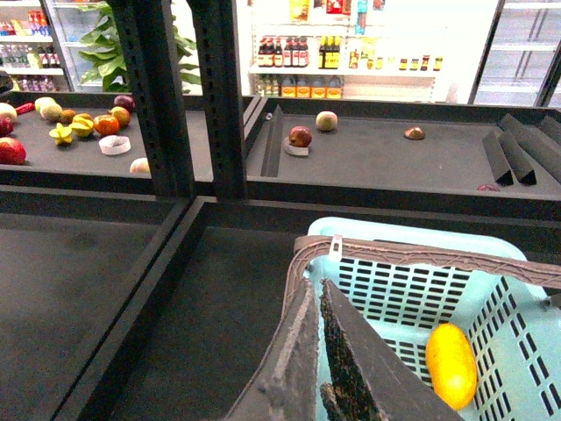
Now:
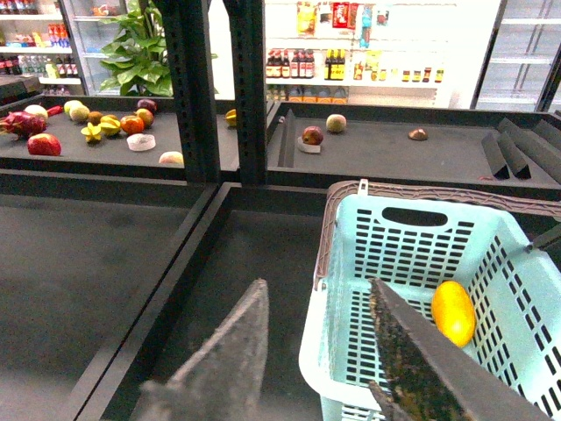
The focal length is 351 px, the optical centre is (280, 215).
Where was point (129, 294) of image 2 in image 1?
[81, 336]
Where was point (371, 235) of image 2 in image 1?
[356, 271]
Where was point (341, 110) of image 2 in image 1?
[333, 106]
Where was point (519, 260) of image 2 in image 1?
[532, 316]
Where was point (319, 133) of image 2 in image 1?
[307, 134]
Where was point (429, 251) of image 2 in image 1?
[424, 288]
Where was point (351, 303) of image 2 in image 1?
hidden
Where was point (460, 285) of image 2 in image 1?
[459, 329]
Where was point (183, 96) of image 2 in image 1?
[145, 103]
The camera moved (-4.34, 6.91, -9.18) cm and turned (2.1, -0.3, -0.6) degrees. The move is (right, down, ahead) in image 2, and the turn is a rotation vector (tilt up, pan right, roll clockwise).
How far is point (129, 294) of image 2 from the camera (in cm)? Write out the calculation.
Match in image 1: (81, 336)
Lens distortion: small
Corrected for the turn = (81, 336) rotated by (-2.1, 0.3, 0.6) degrees = (79, 348)
Parallax in y = 348 - 294 = 54 px
Pixels from centre = 348 - 215 = 133 px
Depth = (focal length * move down - pixels from centre * move ahead) / parallax = (351 * 6.91 - 133 * (-9.18)) / 54 = (2425.41 - (-1220.94)) / 54 = 3646.35 / 54 = 67.5 cm
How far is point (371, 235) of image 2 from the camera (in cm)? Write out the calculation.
Match in image 1: (356, 271)
Lens distortion: small
Corrected for the turn = (356, 271) rotated by (-2.1, 0.3, 0.6) degrees = (358, 285)
Parallax in y = 285 - 235 = 50 px
Pixels from centre = 285 - 215 = 70 px
Depth = (focal length * move down - pixels from centre * move ahead) / parallax = (351 * 6.91 - 70 * (-9.18)) / 50 = (2425.41 - (-642.6)) / 50 = 3068.01 / 50 = 61.4 cm
